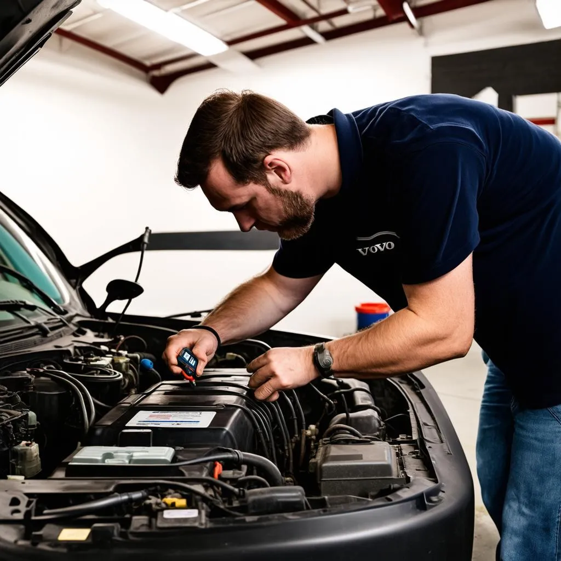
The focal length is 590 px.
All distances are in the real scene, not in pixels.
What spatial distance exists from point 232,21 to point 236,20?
5 cm

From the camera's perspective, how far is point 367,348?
4.44 ft

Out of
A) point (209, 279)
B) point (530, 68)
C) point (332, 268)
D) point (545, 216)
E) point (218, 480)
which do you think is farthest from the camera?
point (209, 279)

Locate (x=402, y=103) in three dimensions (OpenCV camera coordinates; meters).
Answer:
(0.29, -0.42, 1.41)

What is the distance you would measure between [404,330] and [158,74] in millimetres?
7877

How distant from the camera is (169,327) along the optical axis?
235cm

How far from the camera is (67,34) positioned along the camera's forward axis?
22.7 feet

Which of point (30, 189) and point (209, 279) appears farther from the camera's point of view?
point (209, 279)

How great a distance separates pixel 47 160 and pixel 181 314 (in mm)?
5283

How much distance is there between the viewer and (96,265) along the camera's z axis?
2.40 meters

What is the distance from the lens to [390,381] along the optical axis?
189 centimetres

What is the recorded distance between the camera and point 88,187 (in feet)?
24.5

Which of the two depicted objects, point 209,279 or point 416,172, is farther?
point 209,279

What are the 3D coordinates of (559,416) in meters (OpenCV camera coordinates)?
(0.68, 0.33, 1.43)

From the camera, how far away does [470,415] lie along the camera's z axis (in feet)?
12.8

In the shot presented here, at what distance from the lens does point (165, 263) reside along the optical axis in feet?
26.9

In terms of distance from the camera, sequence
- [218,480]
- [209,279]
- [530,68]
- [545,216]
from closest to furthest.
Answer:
[218,480]
[545,216]
[530,68]
[209,279]

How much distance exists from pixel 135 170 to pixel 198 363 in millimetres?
6865

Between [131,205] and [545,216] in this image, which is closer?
[545,216]

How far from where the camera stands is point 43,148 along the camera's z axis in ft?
22.4

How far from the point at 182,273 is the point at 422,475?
7138 millimetres

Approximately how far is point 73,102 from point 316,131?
260 inches

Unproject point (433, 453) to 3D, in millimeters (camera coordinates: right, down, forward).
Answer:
(340, 384, 1306)
